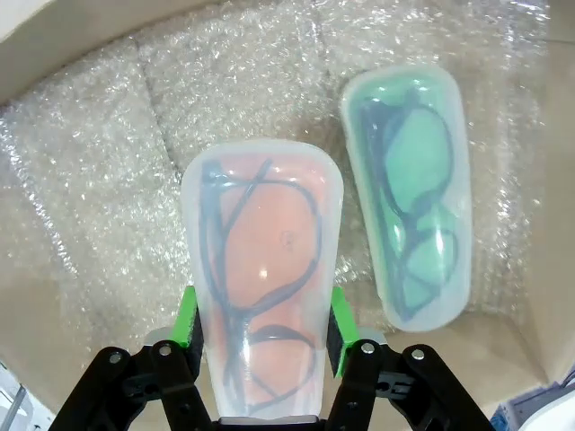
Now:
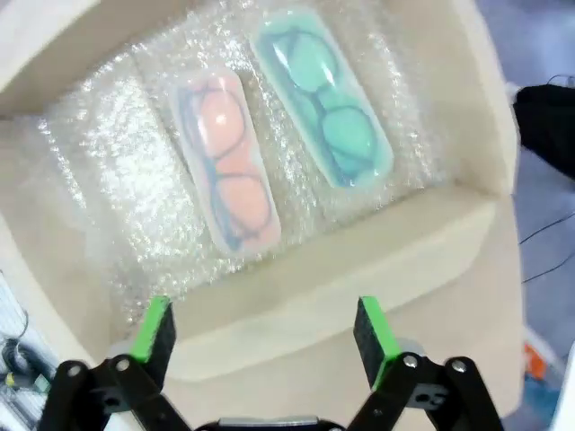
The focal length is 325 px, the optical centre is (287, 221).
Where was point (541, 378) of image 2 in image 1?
hidden
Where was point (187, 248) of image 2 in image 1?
hidden
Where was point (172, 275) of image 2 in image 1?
hidden
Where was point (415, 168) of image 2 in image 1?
[475, 288]
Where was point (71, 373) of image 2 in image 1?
on the gripper
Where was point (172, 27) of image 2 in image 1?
[212, 26]
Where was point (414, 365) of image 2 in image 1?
on the gripper
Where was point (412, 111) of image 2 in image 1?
[502, 232]
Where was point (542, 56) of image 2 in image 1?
out of view
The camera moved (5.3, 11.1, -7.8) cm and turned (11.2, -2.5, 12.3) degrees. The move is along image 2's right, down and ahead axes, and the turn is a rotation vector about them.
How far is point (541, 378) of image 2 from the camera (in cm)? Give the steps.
Same point in image 1: hidden, so can't triangulate
Depth by eye ≈ 132.7 cm
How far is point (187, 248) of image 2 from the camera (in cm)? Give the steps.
Same point in image 1: hidden, so can't triangulate
Depth by eye ≈ 30.2 cm
